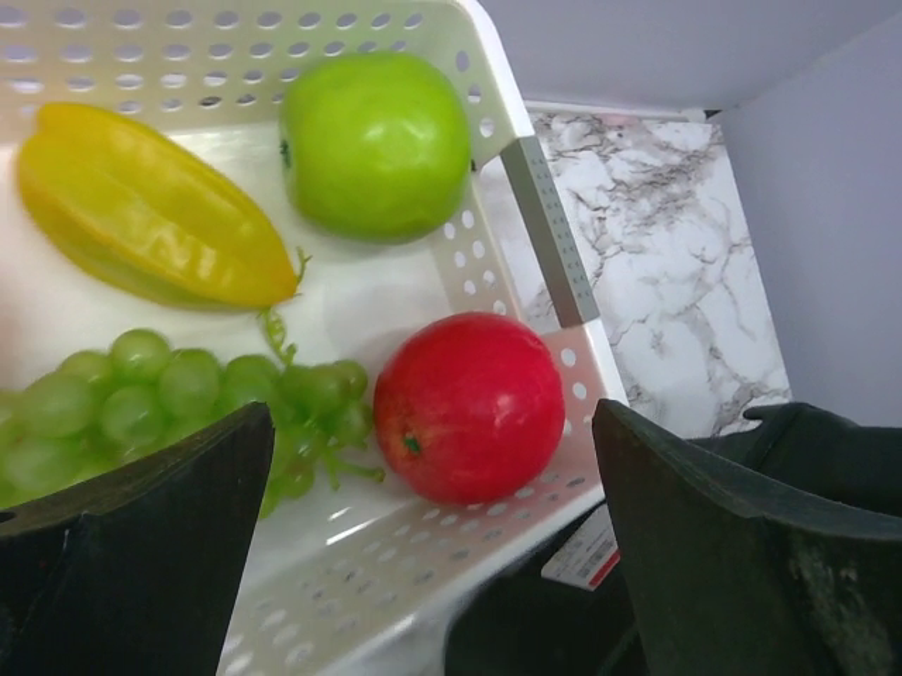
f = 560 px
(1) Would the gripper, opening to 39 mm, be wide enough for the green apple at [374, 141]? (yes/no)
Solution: No.
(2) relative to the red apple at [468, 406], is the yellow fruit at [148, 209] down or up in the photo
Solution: Up.
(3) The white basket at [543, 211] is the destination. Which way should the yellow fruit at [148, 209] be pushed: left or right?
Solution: Right.
